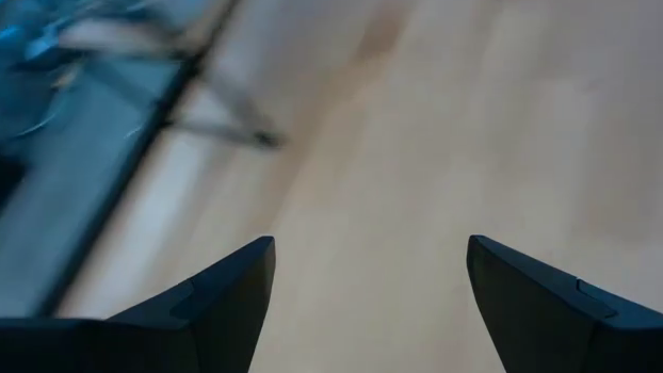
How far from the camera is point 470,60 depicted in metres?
0.333

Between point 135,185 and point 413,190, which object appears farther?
point 135,185

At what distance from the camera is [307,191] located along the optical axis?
34.4cm

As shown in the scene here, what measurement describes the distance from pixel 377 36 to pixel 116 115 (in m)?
0.410

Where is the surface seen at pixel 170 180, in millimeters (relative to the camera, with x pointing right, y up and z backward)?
(-199, 7, -425)

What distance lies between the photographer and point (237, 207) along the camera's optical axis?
0.369 meters

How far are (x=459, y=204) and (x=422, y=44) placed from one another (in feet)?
0.599

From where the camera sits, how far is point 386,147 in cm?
33.0

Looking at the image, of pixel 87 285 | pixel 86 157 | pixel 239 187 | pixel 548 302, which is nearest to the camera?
pixel 548 302

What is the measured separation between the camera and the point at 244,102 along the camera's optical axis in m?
0.430

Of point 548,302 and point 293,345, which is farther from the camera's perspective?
point 293,345

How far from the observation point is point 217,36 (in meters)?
0.508

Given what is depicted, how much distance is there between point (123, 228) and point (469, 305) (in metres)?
0.398

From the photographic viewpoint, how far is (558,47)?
30.4 cm

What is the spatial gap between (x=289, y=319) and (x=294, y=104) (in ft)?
0.756

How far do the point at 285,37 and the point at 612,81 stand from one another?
13.93 inches

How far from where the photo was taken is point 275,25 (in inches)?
18.44

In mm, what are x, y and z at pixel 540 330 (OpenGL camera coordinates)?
(44, -30, -71)

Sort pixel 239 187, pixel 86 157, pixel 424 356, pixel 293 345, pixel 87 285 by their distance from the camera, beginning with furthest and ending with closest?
pixel 86 157
pixel 87 285
pixel 239 187
pixel 293 345
pixel 424 356

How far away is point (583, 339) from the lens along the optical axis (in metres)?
0.060

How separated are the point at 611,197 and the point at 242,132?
35.7 cm

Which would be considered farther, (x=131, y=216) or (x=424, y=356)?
(x=131, y=216)

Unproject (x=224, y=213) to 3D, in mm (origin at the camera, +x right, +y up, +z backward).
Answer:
(-116, -29, -373)
